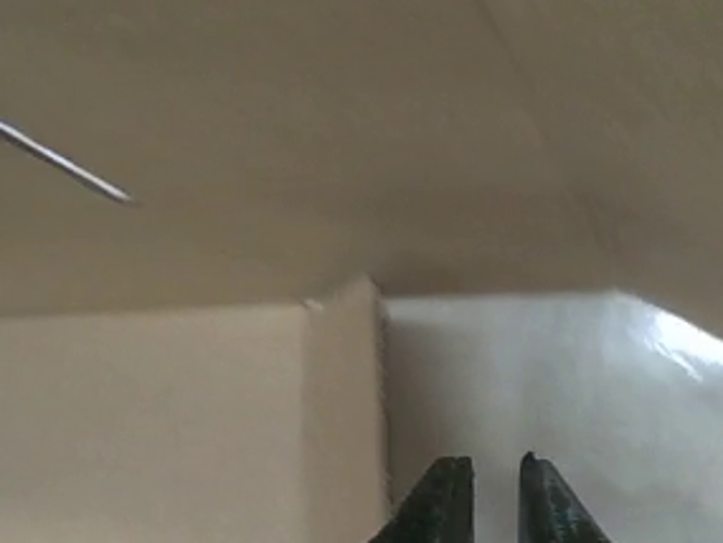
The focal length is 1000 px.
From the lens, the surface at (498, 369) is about 18.9 centimeters away.
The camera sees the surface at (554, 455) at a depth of 18.2 centimeters.
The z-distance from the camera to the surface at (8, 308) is 22.3 centimeters.
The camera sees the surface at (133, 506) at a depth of 21.2 centimeters.
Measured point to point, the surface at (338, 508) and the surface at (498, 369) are 4.2 centimeters apart.
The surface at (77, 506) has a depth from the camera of 21.7 centimeters.
